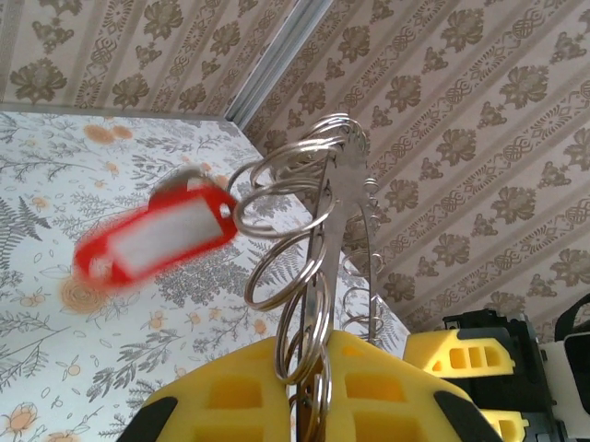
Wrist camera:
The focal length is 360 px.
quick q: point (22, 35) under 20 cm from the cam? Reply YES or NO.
NO.

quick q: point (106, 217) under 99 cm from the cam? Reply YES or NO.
YES.

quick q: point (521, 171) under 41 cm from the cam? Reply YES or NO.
NO.

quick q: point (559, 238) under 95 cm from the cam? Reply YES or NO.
YES.

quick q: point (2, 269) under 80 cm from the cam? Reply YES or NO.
YES.

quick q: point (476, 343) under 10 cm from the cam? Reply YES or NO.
NO.

